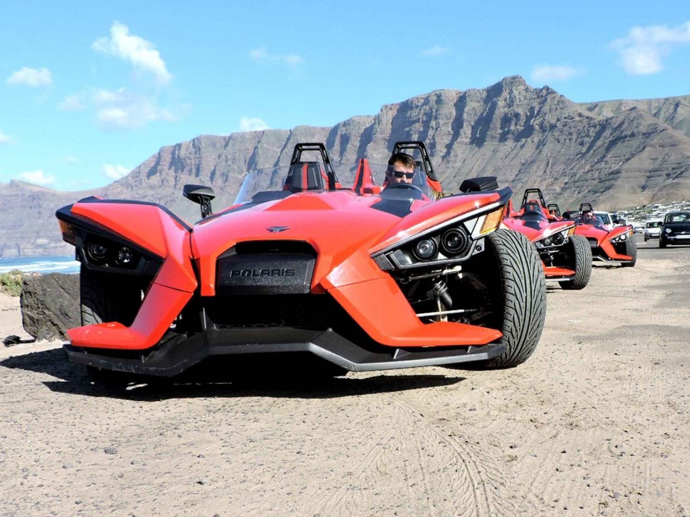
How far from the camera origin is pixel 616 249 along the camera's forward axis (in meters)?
17.3

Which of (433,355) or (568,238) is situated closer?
(433,355)

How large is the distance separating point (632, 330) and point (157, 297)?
13.5ft

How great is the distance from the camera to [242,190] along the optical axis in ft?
20.4

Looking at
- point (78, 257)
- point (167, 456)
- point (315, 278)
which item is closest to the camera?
point (167, 456)

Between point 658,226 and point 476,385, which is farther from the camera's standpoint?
point 658,226

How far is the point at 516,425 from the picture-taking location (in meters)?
3.06

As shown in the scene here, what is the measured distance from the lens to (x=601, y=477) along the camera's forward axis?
7.75 feet

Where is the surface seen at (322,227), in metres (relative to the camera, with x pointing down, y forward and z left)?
(-0.16, 3.74, 0.12)

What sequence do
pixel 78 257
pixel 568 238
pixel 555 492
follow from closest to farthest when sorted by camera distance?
pixel 555 492
pixel 78 257
pixel 568 238

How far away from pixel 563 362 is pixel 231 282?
7.54ft

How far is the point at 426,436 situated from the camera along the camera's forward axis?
292 centimetres

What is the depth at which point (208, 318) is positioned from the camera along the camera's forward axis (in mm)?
3542

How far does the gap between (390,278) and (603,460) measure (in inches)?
54.7

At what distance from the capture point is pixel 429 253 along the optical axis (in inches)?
145

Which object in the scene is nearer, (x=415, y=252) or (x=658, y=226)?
(x=415, y=252)

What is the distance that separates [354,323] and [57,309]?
504 cm

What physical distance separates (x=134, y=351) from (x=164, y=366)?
25cm

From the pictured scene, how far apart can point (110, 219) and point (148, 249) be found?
1.27 feet

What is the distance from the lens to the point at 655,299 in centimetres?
880

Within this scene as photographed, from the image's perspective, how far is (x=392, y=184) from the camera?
18.8 ft

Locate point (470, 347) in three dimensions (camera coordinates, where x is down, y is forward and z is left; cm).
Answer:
(45, 358, -64)

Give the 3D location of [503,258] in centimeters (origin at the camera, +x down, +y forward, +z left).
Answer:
(0, 391, -88)
